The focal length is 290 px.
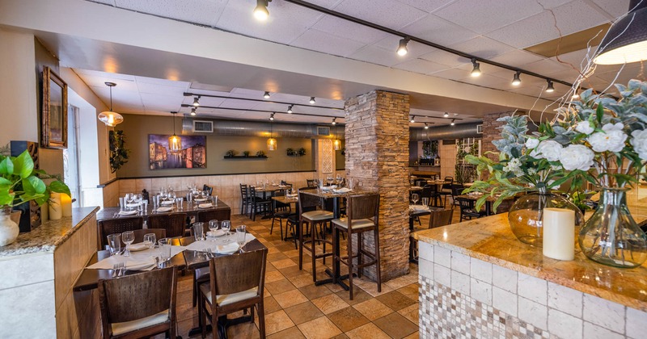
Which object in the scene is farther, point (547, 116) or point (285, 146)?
point (285, 146)

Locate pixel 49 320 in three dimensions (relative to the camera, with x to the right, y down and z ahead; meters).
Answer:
(-1.41, 0.78, 1.48)

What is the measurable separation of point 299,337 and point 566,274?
220 cm

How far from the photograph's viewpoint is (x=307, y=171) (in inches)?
399

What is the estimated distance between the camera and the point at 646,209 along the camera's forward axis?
322cm

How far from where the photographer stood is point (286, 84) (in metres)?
3.61

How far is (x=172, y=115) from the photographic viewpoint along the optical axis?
750 cm

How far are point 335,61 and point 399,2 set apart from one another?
1.19m

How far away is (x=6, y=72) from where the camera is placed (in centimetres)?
191

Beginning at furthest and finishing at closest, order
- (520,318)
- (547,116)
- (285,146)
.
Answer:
(285,146) > (547,116) > (520,318)

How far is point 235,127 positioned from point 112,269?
615 cm

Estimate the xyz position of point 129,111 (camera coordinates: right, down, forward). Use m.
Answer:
(-4.74, -1.42, 7.05)

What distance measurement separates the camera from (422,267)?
6.26 feet

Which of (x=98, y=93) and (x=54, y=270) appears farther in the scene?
(x=98, y=93)

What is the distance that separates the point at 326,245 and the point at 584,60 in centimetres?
456

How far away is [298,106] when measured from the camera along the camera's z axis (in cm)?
650

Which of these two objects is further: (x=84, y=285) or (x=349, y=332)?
(x=349, y=332)

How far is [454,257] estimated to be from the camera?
1717 millimetres

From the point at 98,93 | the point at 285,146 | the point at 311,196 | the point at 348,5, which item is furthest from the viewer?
the point at 285,146

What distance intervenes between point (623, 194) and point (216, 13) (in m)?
2.86

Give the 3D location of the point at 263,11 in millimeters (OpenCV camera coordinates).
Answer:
(-428, -1123, 2045)

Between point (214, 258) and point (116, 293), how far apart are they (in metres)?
0.58

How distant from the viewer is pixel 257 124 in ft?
26.6
